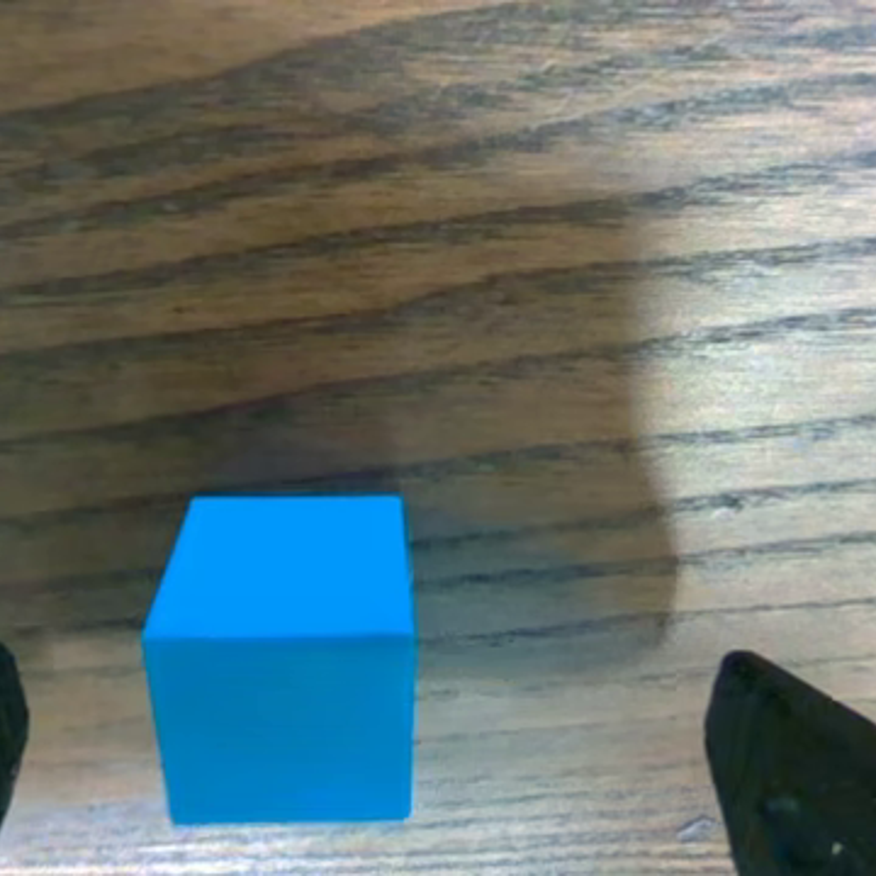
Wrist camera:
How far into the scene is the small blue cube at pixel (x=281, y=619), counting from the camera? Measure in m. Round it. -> About 0.08 meters
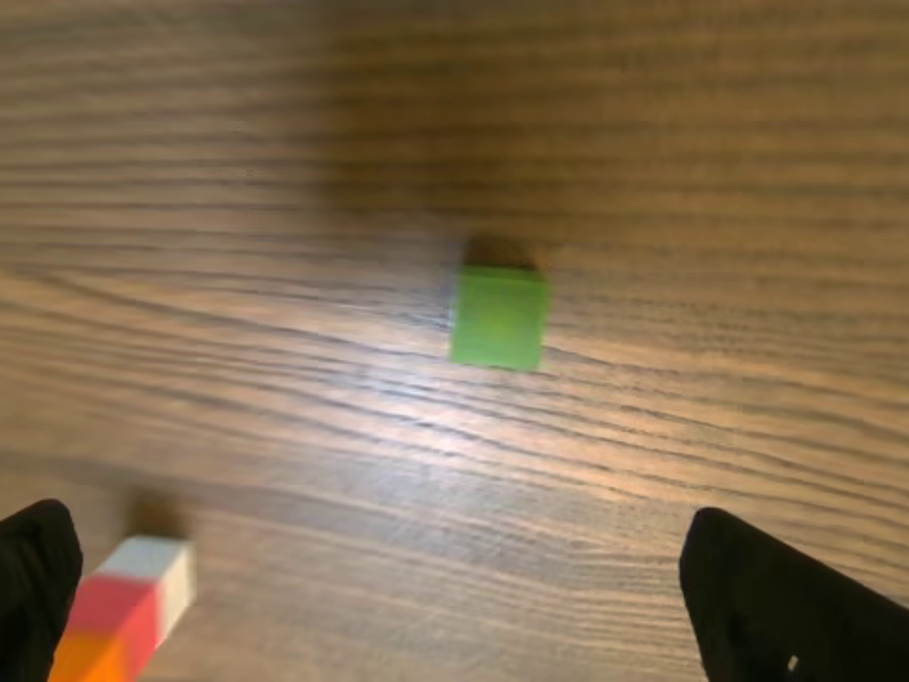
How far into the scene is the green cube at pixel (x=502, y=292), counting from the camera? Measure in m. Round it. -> About 0.20 meters
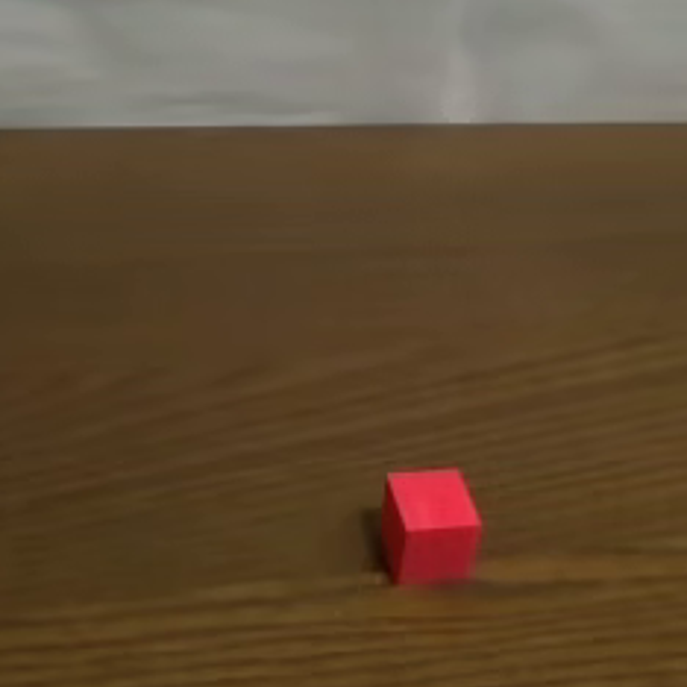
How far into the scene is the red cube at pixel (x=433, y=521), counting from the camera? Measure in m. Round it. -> About 0.31 meters
